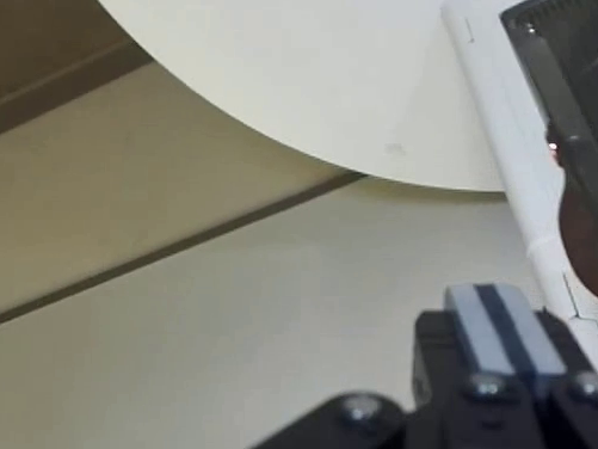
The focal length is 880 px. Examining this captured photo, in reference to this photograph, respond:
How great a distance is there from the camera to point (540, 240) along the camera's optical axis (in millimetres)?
540

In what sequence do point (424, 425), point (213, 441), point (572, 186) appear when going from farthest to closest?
point (213, 441) → point (572, 186) → point (424, 425)

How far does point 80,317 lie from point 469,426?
45.54 inches

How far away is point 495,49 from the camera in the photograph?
66.0cm

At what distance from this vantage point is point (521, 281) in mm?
908

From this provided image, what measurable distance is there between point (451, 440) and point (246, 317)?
963mm

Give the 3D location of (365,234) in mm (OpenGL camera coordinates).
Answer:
(81, -12, -1052)

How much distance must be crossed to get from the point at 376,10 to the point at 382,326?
0.38 meters

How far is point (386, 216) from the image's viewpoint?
1055mm

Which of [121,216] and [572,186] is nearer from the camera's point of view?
[572,186]

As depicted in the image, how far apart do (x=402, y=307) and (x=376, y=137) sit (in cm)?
23.3

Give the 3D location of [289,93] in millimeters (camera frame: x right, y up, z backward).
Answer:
(-8, 115, -772)

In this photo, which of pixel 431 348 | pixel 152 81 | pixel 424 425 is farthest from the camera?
pixel 152 81

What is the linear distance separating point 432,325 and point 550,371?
0.03 meters

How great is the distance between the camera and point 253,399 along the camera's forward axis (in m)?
0.99

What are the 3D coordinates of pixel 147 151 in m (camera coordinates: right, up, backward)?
(-0.238, 0.115, -1.386)

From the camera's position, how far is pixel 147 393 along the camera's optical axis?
42.39 inches

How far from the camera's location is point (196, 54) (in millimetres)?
739

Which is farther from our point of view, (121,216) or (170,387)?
(121,216)

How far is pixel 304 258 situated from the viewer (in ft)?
3.55

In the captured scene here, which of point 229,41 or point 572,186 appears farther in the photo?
point 229,41

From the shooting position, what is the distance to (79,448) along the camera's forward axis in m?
1.08

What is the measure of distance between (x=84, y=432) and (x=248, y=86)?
0.55 m
